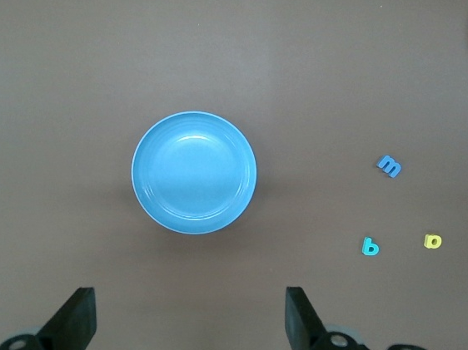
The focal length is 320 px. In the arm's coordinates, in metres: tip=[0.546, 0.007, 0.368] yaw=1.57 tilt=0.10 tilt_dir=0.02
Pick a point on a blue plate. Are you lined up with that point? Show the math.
Blue plate: at (193, 166)
Where the gripper would land: (204, 167)
Error right in the image ≈ -0.019 m
Error up in the image ≈ 0.002 m
Image right, in the arm's axes = (cos(yaw), sin(yaw)) = (cos(1.57), sin(1.57)) = (0.001, 1.000)
Image up, in the arm's axes = (-sin(yaw), cos(yaw)) = (-1.000, 0.001)
Move = error right * image right + error up * image up = -0.019 * (0.001, 1.000) + 0.002 * (-1.000, 0.001) = (-0.002, -0.019) m
New position = tip + move = (0.546, 0.007) + (-0.002, -0.019) = (0.544, -0.012) m
Distance to move = sqrt((-0.002)^2 + (-0.019)^2) = 0.019 m
Lined up (within 0.02 m)? 0.019 < 0.02, so yes
